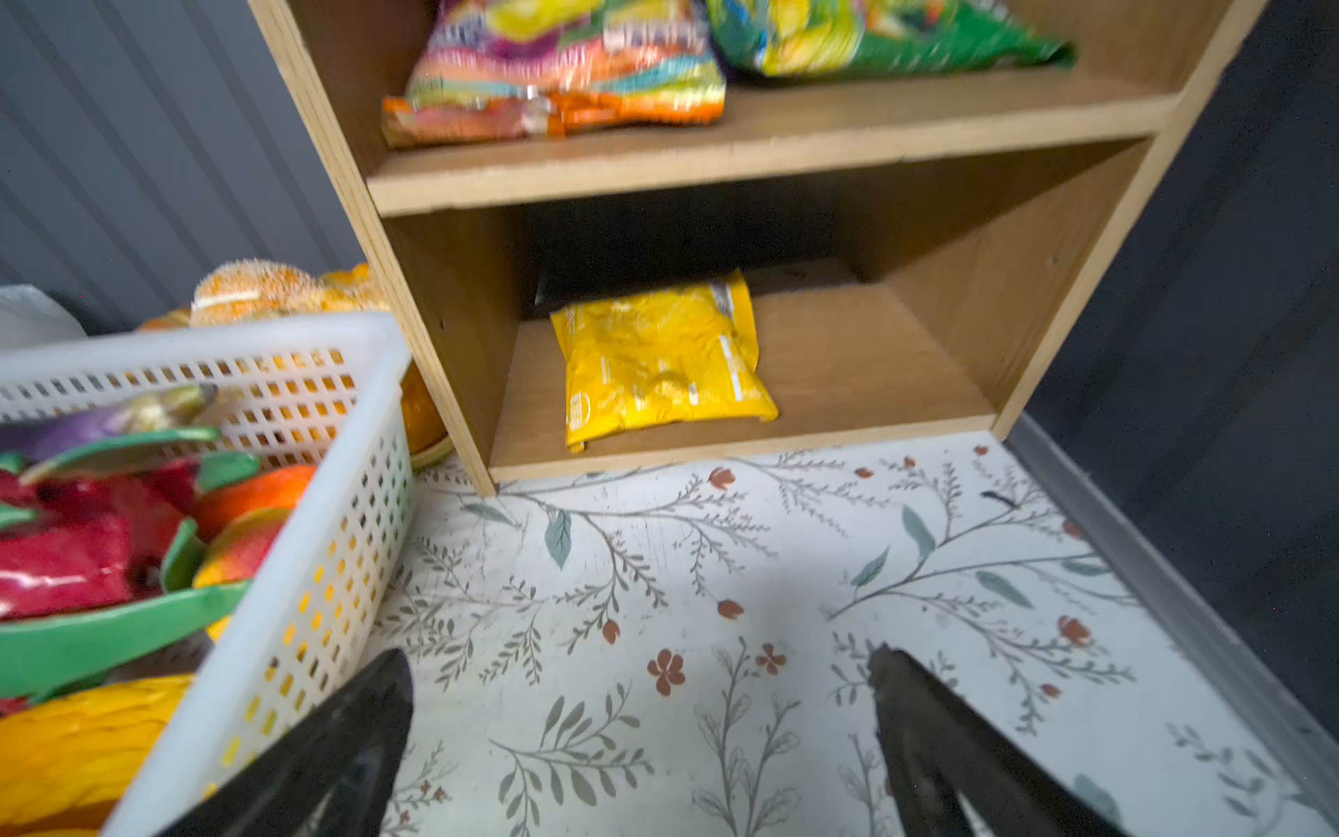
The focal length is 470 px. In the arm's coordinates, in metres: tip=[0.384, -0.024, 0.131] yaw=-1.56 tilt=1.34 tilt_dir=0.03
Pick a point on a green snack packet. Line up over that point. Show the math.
Green snack packet: at (783, 39)
Spot straight below the gripper: (668, 820)
Offset right in the image ≈ 0.074 m
Offset up in the image ≈ 0.223 m
Image right, in the arm's axes = (cos(yaw), sin(yaw)) = (cos(-1.56), sin(-1.56)) = (0.011, -1.000)
Image up, in the arm's axes = (-sin(yaw), cos(yaw)) = (1.000, 0.011)
Move = offset right · image right + offset up · image up = 0.074 · (0.011, -1.000) + 0.223 · (1.000, 0.011) = (0.224, -0.072) m
Target = tip + move = (0.384, -0.024) + (0.224, -0.072) = (0.608, -0.096) m
Length of the move = √(0.224² + (-0.072)²) = 0.235 m
Lined up before moving (within 0.02 m)? 0.235 ≥ 0.02, so no
